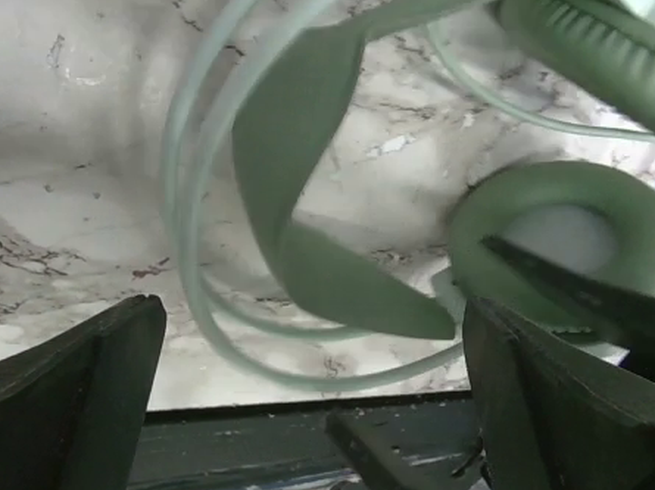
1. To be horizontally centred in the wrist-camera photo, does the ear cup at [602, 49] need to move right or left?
left
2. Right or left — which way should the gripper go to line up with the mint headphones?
right
